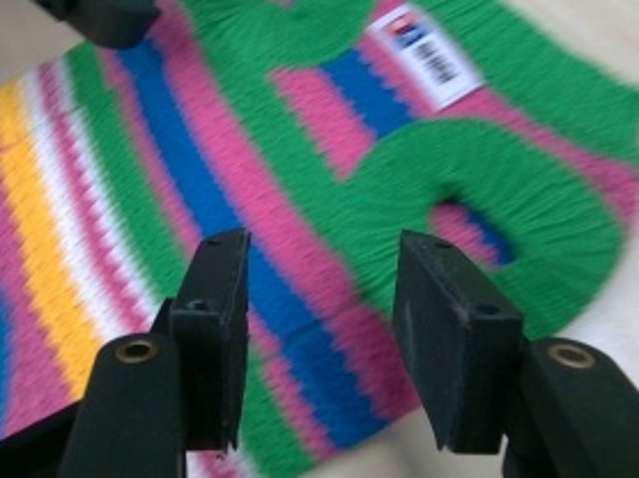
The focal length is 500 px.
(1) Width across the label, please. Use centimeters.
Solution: 1.7 centimetres
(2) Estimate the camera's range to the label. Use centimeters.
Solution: 15.2 centimetres
